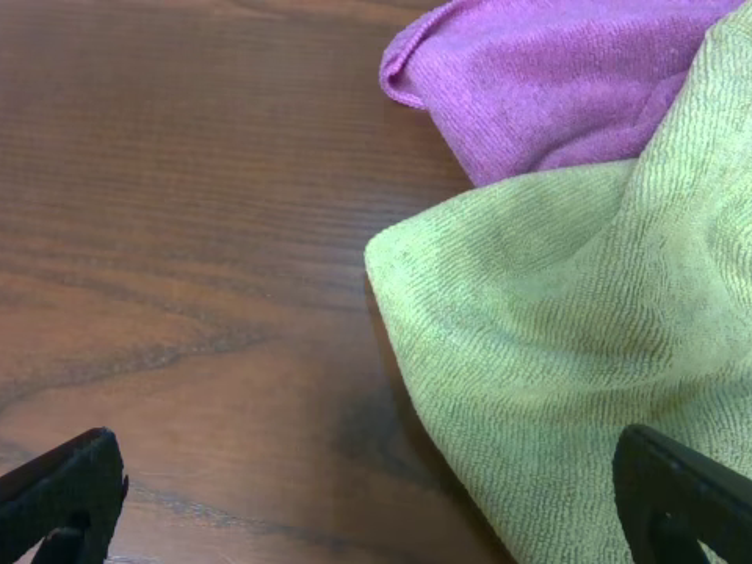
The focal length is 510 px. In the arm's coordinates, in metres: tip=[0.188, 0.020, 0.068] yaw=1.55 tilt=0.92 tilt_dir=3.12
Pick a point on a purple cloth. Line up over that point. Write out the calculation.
Purple cloth: pixel (544, 79)
Spot straight below the gripper: (360, 503)
Gap right in the image ≈ 0.078 m
Gap up in the image ≈ 0.165 m
Image right, in the arm's axes = (cos(yaw), sin(yaw)) = (cos(1.55), sin(1.55)) = (0.021, 1.000)
Image up, in the arm's axes = (-sin(yaw), cos(yaw)) = (-1.000, 0.021)
Move = gap right × image right + gap up × image up = 0.078 × (0.021, 1.000) + 0.165 × (-1.000, 0.021) = (-0.163, 0.081) m
Target = tip + move = (0.188, 0.020) + (-0.163, 0.081) = (0.025, 0.101) m
Length of the move = √((-0.163)² + 0.081²) = 0.182 m
Lined up before moving (within 0.02 m)? 0.182 ≥ 0.02, so no
